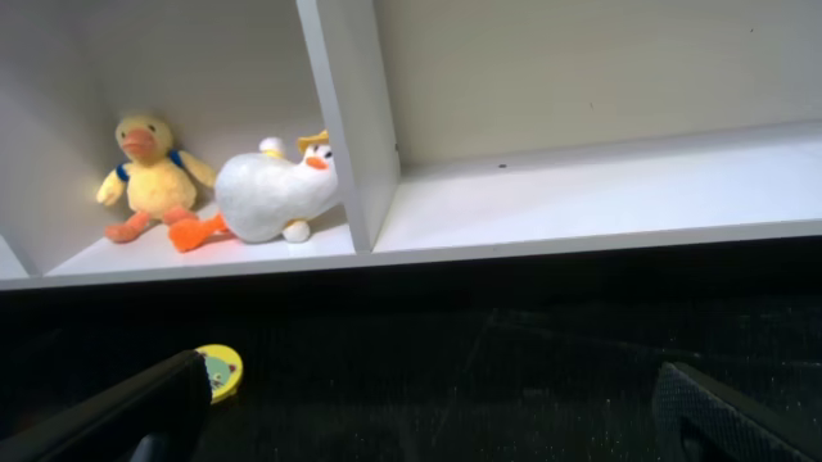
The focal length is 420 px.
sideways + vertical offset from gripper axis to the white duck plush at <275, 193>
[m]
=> Left: 0.113 m, then down: 0.058 m.
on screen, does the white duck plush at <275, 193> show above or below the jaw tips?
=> Above.
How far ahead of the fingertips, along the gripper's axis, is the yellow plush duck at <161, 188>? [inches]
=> 12.6 in.
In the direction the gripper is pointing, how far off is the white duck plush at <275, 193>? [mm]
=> 242 mm.
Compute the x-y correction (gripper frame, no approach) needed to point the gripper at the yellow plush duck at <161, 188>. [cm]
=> Left: 25.8 cm, then down: 8.6 cm.
